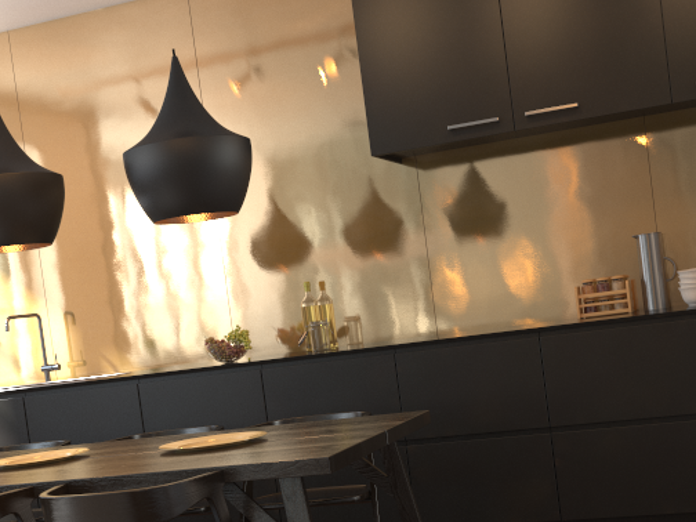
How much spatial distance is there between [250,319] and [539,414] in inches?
69.8

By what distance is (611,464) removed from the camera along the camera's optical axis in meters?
4.99

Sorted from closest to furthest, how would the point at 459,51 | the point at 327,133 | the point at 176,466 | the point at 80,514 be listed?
1. the point at 80,514
2. the point at 176,466
3. the point at 459,51
4. the point at 327,133

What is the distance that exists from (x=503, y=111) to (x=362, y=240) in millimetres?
1062

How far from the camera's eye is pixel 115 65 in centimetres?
648

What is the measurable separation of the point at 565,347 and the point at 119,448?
6.24 ft

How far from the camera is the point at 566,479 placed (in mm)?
5045

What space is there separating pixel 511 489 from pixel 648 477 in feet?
1.85

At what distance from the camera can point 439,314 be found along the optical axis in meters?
5.94

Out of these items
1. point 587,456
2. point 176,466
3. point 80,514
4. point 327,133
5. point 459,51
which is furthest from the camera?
point 327,133

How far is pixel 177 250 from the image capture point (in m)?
6.37

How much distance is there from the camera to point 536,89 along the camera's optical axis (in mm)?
5322

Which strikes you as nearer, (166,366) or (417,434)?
(417,434)

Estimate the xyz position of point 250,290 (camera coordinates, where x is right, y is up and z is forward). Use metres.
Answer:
(-0.50, -0.15, 6.24)

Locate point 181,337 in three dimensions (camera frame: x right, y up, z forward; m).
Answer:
(-0.87, -0.40, 6.37)

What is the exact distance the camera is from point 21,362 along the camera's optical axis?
6665mm

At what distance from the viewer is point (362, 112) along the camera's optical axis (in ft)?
19.9

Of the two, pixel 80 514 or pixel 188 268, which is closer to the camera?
pixel 80 514

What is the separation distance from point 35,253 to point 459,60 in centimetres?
263

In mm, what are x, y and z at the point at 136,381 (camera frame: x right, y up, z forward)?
(-996, -567, 5687)

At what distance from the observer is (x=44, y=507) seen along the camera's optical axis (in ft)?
10.4

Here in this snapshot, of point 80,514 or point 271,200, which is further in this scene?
point 271,200

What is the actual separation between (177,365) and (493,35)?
236 cm
